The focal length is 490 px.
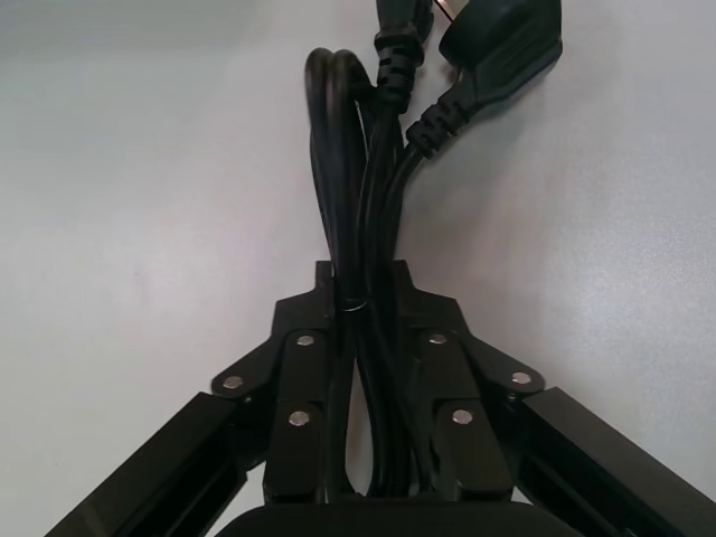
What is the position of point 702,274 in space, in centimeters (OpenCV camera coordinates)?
(11.5, 0.2, 16.8)

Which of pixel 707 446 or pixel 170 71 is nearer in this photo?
pixel 707 446

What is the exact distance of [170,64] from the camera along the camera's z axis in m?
0.216

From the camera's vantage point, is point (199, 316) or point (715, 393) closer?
point (715, 393)

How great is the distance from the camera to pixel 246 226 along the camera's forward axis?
8.21 inches

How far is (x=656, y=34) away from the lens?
0.171m

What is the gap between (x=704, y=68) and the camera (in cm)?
16.9

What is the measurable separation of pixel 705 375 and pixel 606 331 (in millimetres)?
33

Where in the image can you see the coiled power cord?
(354, 167)

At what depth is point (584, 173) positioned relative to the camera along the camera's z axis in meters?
0.175

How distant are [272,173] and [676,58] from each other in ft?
0.499

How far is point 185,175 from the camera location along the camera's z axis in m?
0.215

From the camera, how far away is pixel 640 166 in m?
0.172

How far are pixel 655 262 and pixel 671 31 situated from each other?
3.08 inches

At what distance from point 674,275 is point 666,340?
22 millimetres

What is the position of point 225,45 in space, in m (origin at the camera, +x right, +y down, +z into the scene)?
(-0.059, -0.098, 0.211)

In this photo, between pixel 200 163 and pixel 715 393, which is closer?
pixel 715 393

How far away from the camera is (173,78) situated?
21.6 centimetres
